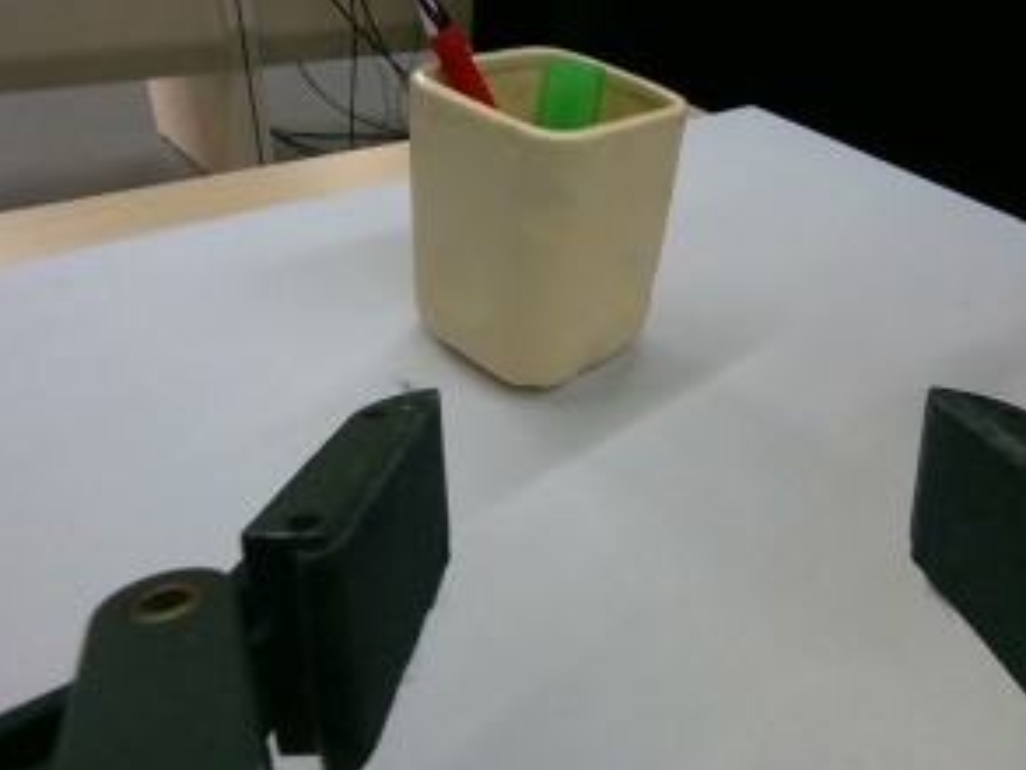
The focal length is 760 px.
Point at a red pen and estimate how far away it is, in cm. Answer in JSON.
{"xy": [446, 40], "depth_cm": 26.4}
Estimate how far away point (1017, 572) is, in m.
0.082
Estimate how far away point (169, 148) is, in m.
1.927
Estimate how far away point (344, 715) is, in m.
0.071
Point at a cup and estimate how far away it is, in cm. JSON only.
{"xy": [541, 201], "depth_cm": 25.4}
